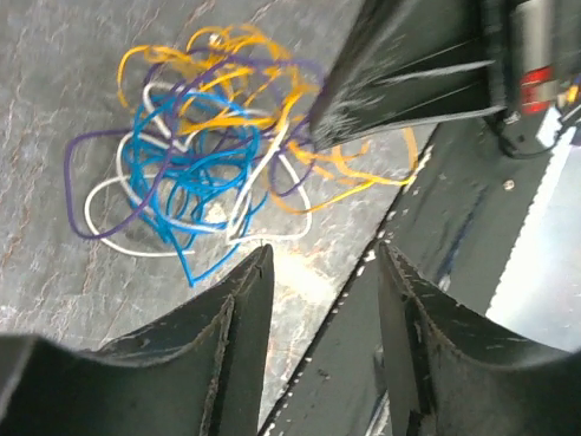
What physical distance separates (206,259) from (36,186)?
8.6 cm

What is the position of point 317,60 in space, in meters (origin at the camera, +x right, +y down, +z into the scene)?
(0.017, -0.098, 0.285)

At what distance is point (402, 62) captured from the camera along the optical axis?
171 mm

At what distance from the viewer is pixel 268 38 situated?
0.271m

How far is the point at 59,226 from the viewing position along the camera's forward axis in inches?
8.74

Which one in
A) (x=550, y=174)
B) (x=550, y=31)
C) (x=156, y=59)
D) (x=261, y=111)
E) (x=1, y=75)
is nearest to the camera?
(x=550, y=31)

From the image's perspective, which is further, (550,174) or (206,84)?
(550,174)

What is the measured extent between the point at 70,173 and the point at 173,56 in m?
0.079

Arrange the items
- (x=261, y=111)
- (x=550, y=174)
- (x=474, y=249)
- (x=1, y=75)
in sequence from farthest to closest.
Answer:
1. (x=550, y=174)
2. (x=474, y=249)
3. (x=261, y=111)
4. (x=1, y=75)

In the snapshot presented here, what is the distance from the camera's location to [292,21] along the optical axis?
278mm

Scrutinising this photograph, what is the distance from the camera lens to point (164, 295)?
0.791ft

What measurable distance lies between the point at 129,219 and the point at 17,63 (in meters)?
0.086

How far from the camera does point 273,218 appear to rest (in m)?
0.268

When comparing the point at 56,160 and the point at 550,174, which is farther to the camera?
the point at 550,174

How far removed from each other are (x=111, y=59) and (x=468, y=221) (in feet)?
0.836

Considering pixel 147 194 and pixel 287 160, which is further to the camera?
pixel 287 160

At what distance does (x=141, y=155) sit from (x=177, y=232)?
43 mm

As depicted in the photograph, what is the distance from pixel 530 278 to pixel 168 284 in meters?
0.283

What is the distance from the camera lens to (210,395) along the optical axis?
0.233 ft

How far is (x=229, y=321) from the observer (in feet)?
0.293

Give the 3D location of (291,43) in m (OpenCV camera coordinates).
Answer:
(0.000, -0.106, 0.278)

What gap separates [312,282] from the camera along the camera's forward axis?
0.278 metres

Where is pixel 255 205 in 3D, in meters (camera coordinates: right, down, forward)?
(-0.019, -0.007, 0.264)
